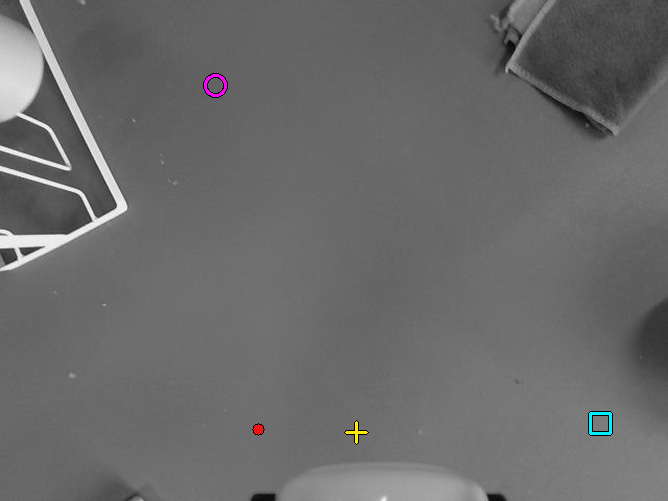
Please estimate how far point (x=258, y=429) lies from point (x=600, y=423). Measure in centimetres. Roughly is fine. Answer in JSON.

{"answer_cm": 29}

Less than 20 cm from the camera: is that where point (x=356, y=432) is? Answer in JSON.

{"answer": false}

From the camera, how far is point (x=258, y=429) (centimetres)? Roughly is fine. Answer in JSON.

{"answer_cm": 43}

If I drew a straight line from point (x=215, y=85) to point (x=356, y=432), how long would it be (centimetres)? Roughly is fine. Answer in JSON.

{"answer_cm": 33}

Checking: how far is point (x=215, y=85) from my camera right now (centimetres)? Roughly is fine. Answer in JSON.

{"answer_cm": 42}

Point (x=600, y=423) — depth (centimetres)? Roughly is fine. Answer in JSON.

{"answer_cm": 41}

